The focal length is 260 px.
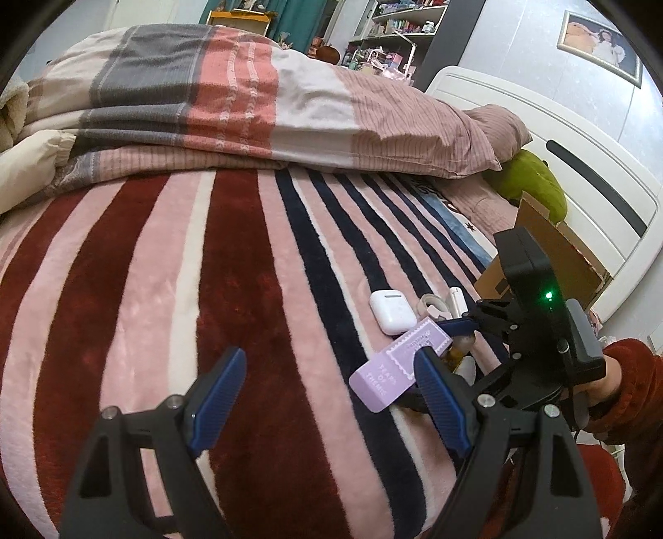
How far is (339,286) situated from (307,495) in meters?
0.200

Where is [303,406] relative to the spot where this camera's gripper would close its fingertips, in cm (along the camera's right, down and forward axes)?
(-1.9, 5.3, 3.3)

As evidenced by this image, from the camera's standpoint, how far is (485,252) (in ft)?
1.597

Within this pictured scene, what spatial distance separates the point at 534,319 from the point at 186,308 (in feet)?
0.832

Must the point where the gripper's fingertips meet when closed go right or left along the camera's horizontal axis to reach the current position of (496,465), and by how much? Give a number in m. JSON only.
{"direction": "right", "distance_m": 0.045}

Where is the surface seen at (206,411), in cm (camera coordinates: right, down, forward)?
(-4.2, 4.4, 7.0)

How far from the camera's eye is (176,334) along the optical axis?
166 millimetres

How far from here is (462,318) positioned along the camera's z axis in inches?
8.89

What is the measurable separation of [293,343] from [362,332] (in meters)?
0.069

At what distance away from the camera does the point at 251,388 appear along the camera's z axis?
16.0cm

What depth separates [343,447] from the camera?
148 millimetres

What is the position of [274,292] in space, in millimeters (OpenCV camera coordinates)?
(-52, 10, 231)

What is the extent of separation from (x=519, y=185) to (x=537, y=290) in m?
0.777

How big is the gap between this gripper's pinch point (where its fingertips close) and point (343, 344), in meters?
0.089

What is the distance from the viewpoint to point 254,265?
0.247 metres

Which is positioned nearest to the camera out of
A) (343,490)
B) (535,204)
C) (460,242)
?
(343,490)

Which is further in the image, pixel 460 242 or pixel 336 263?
pixel 460 242

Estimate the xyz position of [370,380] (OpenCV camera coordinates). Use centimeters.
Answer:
(3.0, 7.4, 17.8)

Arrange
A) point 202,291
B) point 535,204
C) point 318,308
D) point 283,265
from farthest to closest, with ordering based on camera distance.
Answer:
point 535,204, point 283,265, point 318,308, point 202,291

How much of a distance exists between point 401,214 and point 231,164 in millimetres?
330

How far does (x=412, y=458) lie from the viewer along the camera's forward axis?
0.154 metres

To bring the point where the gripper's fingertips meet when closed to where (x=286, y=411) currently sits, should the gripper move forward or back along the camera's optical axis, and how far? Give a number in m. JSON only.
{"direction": "forward", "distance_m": 0.026}

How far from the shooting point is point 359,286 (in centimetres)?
27.9

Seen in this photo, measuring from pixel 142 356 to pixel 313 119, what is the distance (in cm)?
45.2

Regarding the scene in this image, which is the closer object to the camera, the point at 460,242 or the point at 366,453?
the point at 366,453

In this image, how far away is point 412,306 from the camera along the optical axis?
28.5 centimetres

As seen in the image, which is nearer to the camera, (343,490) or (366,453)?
(343,490)
